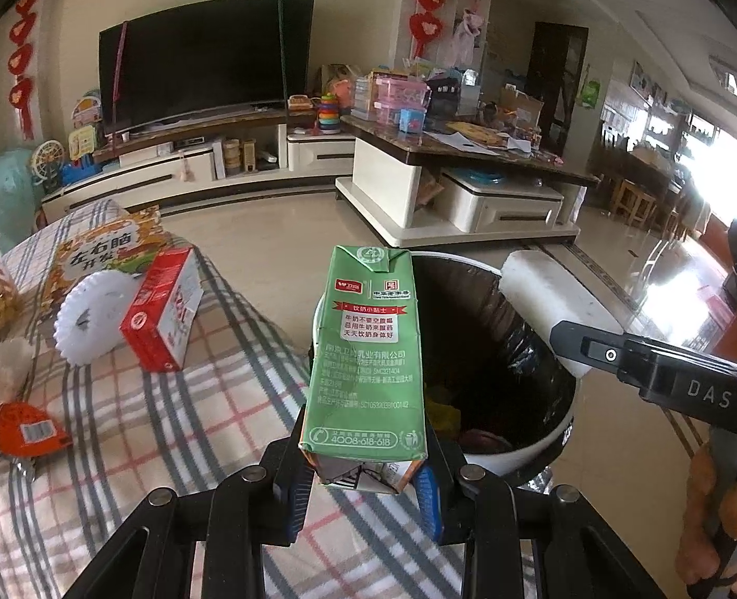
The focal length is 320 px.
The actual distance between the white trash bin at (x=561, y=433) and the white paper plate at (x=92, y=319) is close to 331mm.
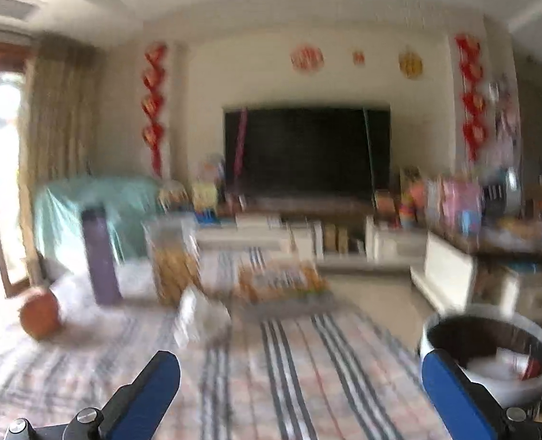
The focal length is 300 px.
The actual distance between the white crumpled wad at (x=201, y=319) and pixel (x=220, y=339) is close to 41mm.
